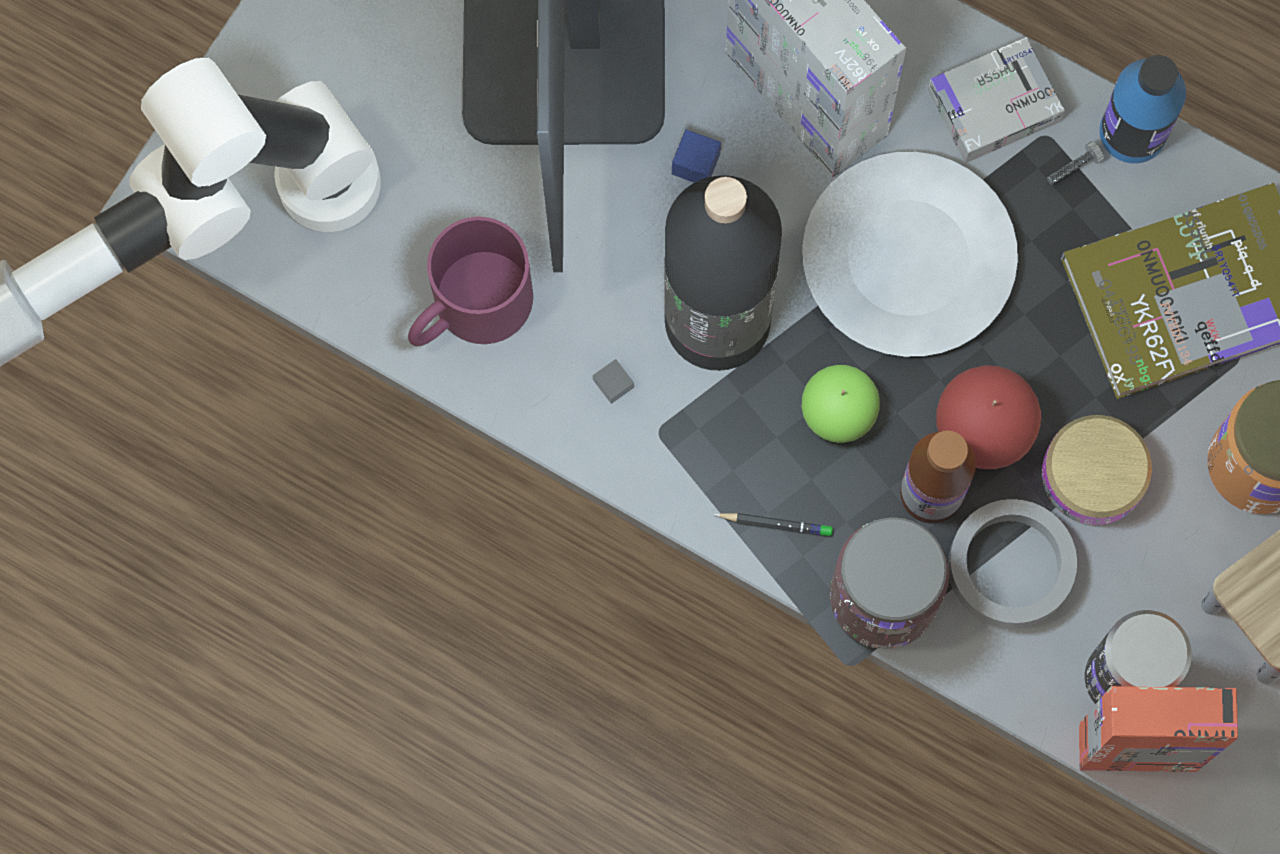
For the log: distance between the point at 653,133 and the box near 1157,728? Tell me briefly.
Around 0.67 m, point to point.
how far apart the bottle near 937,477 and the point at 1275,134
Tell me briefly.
Just about 1.32 m.
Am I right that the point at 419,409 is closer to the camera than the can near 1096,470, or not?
No
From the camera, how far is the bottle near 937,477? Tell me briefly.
Estimated at 2.32 m.
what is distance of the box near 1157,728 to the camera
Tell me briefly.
The box near 1157,728 sits about 2.21 m away.
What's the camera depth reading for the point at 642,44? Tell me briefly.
Close to 2.53 m.
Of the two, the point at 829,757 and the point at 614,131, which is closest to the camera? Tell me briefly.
The point at 614,131, I think.
